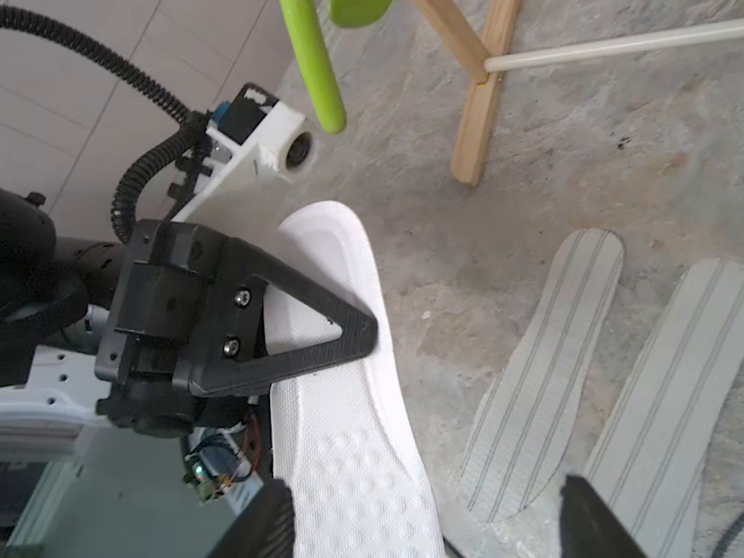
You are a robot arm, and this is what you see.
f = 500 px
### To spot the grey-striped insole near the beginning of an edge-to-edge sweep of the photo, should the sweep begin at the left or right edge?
right

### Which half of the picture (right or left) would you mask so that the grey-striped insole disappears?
right

